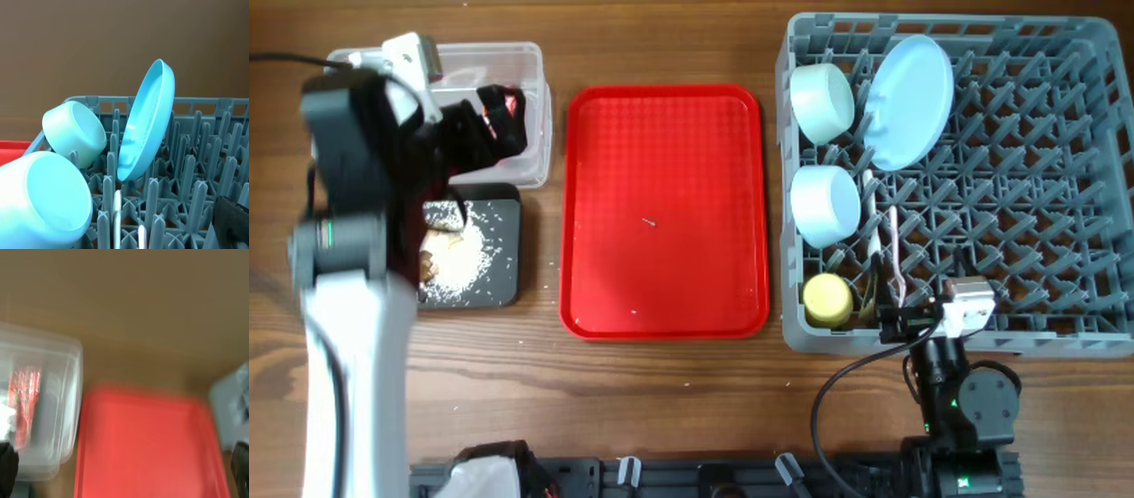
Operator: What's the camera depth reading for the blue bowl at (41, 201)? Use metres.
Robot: 0.202 meters
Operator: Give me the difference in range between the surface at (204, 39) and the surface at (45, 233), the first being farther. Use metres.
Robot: 0.363 meters
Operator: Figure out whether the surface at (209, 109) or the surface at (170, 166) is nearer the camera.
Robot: the surface at (170, 166)
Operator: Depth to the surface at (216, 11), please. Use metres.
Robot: 0.529 meters
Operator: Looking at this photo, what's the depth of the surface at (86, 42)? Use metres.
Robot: 0.549 meters
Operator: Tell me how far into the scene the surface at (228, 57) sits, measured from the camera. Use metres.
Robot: 0.572 meters
